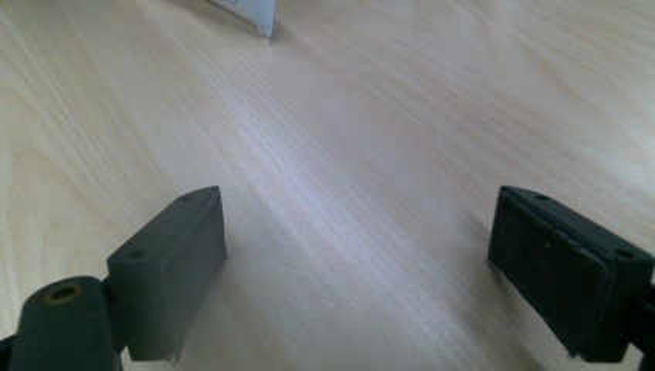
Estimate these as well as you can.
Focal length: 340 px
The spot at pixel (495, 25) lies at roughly 6.0 inches from the camera.
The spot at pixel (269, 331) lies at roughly 3.6 inches from the camera.
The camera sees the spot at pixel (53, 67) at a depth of 5.6 inches.
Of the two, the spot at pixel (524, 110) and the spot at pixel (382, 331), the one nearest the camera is the spot at pixel (382, 331).
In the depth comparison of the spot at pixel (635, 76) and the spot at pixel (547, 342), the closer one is the spot at pixel (547, 342).
